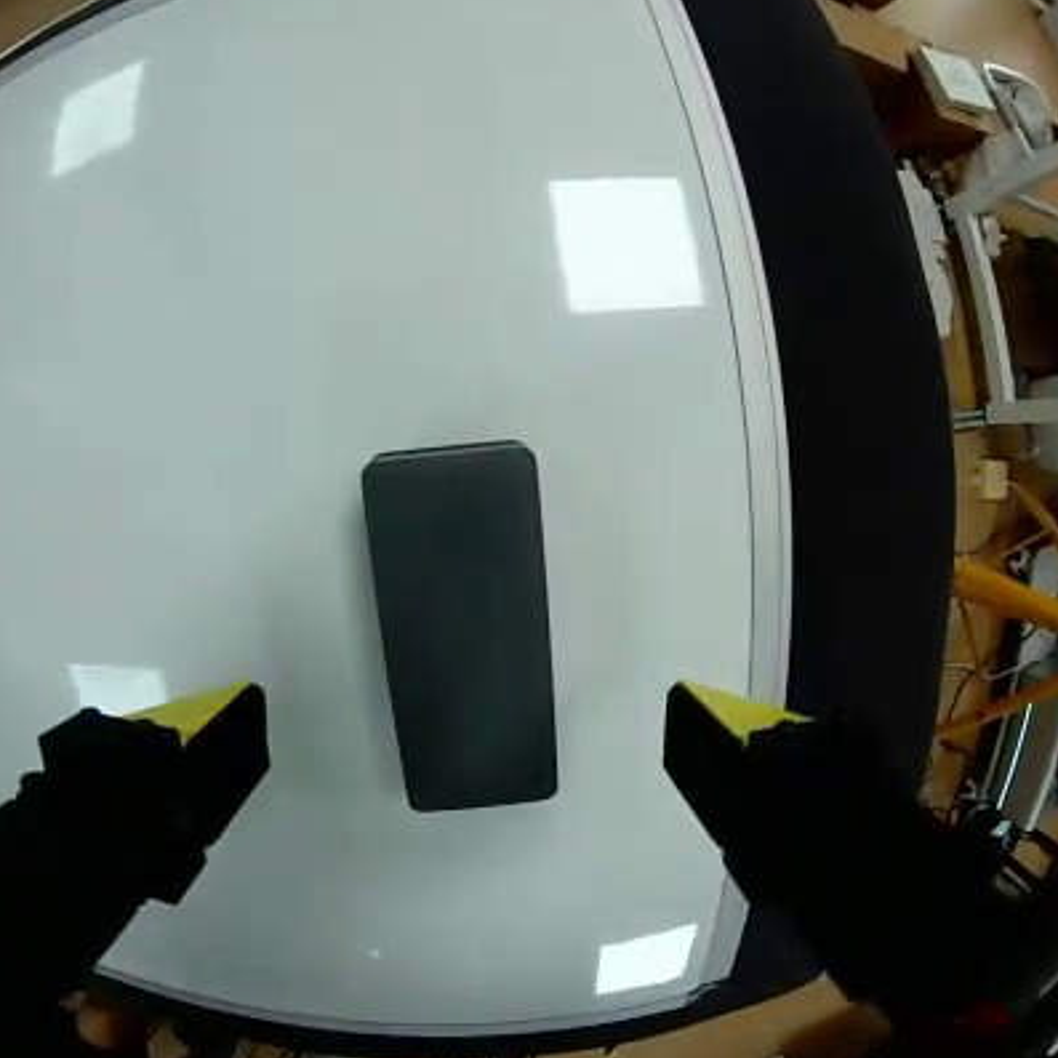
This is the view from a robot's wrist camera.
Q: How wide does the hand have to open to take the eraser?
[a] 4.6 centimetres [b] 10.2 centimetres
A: [a]
